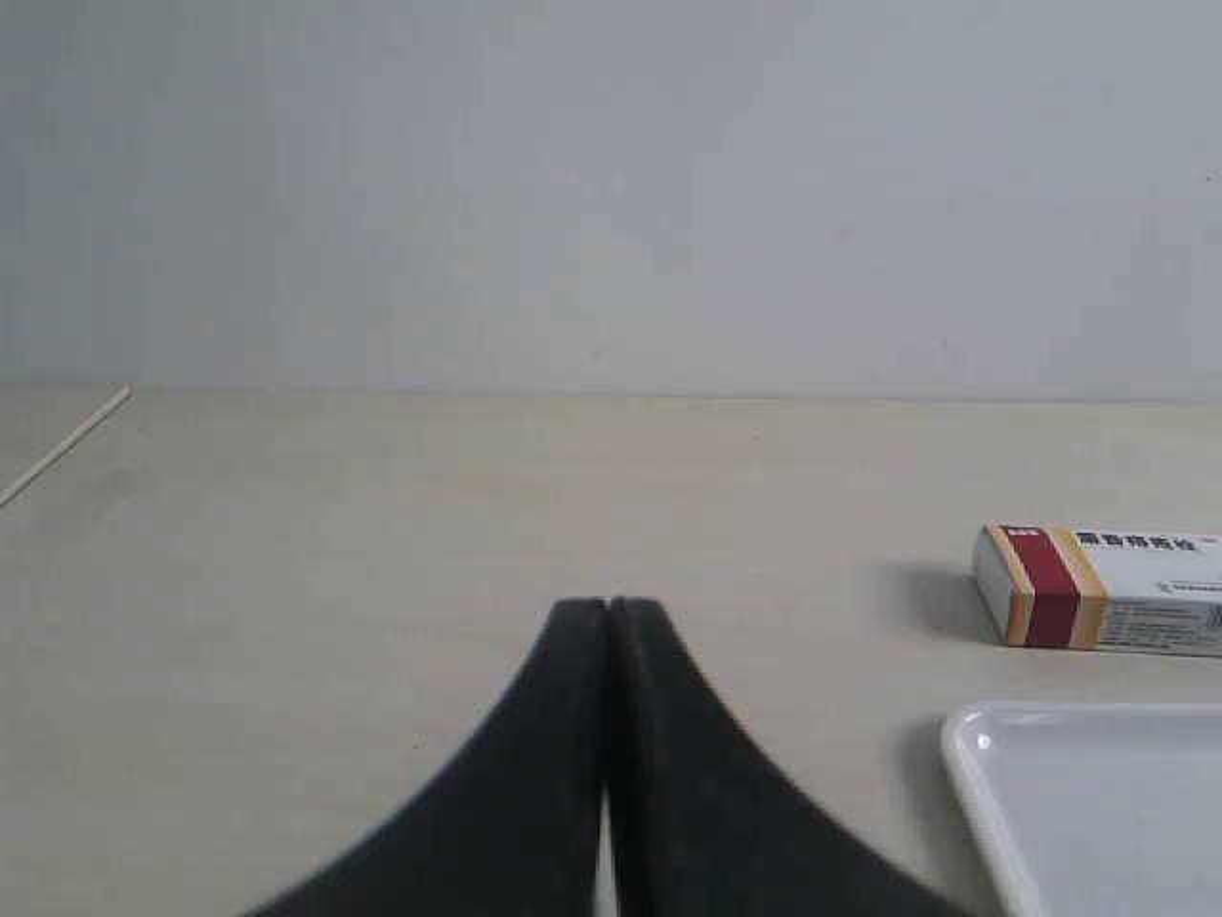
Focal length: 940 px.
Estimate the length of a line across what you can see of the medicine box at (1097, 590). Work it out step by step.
Real size: about 6.3 cm
Edges: (1094, 650), (1101, 531)
Size in pixels = sqrt((1101 - 1094)^2 + (650 - 531)^2) = 119 px
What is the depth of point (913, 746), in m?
0.402
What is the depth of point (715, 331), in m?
0.703
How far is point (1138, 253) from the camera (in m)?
0.670
